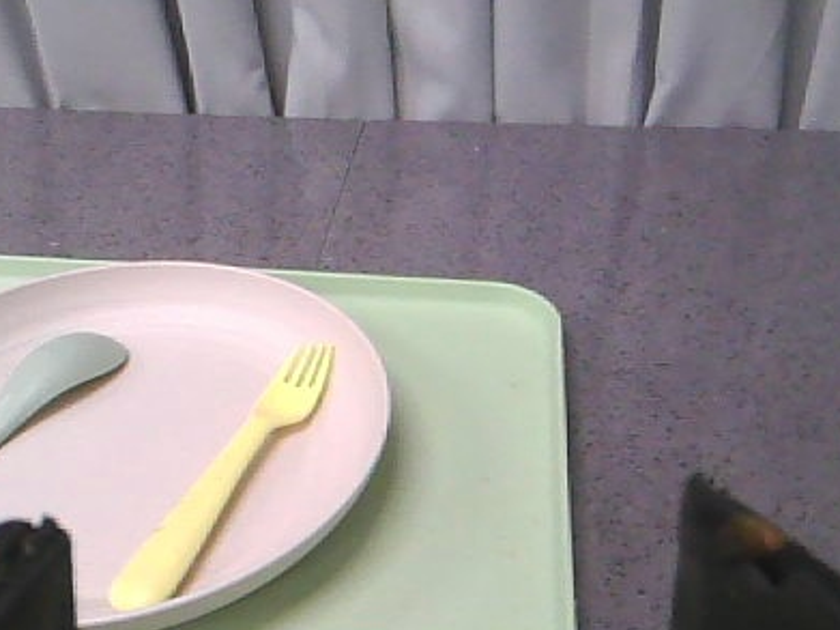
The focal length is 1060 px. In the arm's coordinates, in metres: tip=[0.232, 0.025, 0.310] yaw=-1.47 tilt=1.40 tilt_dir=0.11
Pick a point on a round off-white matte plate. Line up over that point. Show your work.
Round off-white matte plate: at (106, 461)
Where the gripper would land: below the picture
Error right in the picture ≈ -0.118 m
Error up in the picture ≈ 0.258 m
Picture right, in the arm's axes = (cos(yaw), sin(yaw)) = (cos(-1.47), sin(-1.47)) = (0.101, -0.995)
Picture up, in the arm's axes = (-sin(yaw), cos(yaw)) = (0.995, 0.101)
Move = error right × picture right + error up × picture up = -0.118 × (0.101, -0.995) + 0.258 × (0.995, 0.101) = (0.245, 0.143) m
New position = tip + move = (0.232, 0.025) + (0.245, 0.143) = (0.477, 0.168) m
Length of the move = √(0.245² + 0.143²) = 0.284 m
Already lined up (within 0.02 m)? 0.284 ≥ 0.02, so no
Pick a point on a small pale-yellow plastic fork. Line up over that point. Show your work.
Small pale-yellow plastic fork: at (168, 553)
Where the gripper would land: below the picture
Error right in the picture ≈ -0.081 m
Error up in the picture ≈ 0.198 m
Picture right, in the arm's axes = (cos(yaw), sin(yaw)) = (cos(-1.47), sin(-1.47)) = (0.101, -0.995)
Picture up, in the arm's axes = (-sin(yaw), cos(yaw)) = (0.995, 0.101)
Move = error right × picture right + error up × picture up = -0.081 × (0.101, -0.995) + 0.198 × (0.995, 0.101) = (0.189, 0.101) m
New position = tip + move = (0.232, 0.025) + (0.189, 0.101) = (0.421, 0.126) m
Length of the move = √(0.189² + 0.101²) = 0.214 m
Already lined up (within 0.02 m)? 0.214 ≥ 0.02, so no
